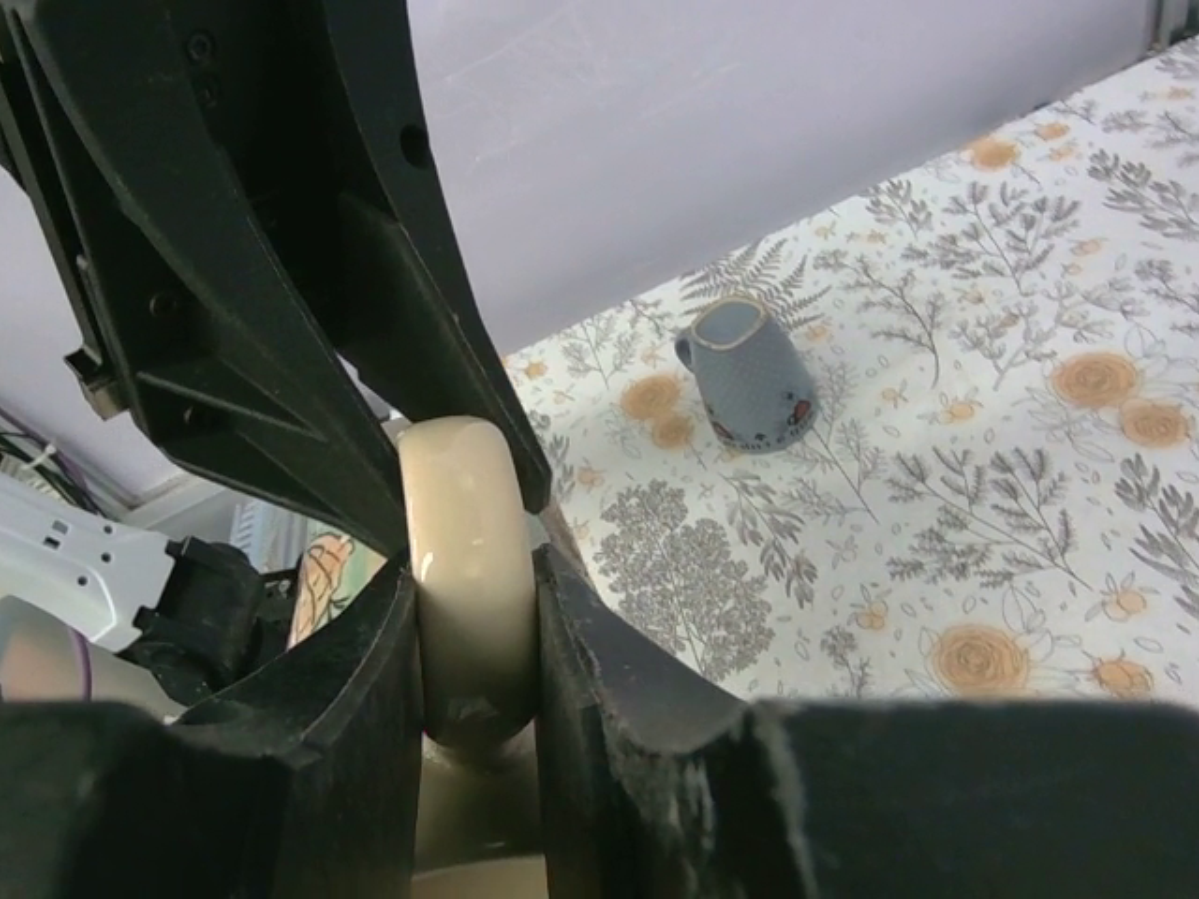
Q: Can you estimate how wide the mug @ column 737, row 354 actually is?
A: 5.9 cm.
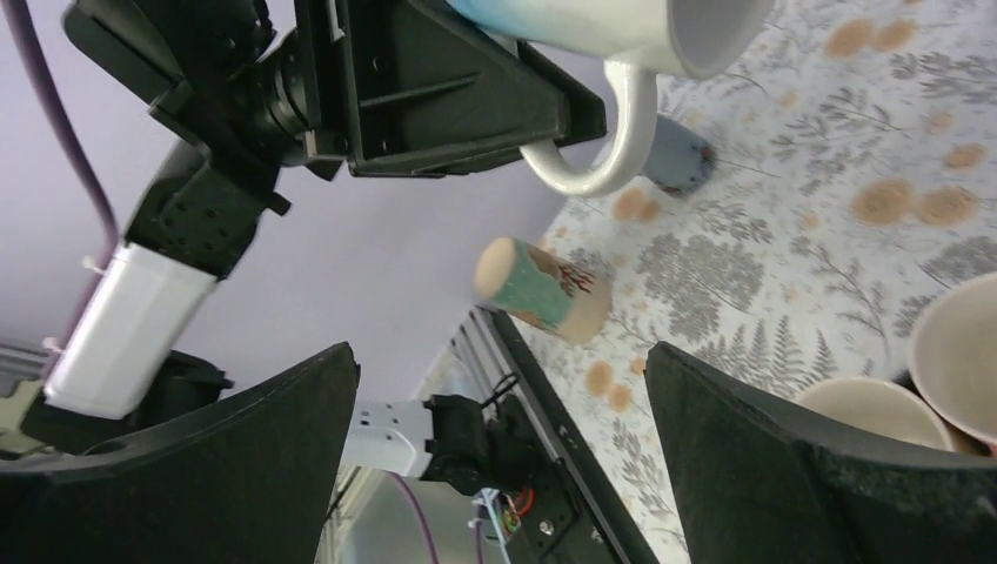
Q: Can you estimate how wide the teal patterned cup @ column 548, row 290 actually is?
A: 7.9 cm.
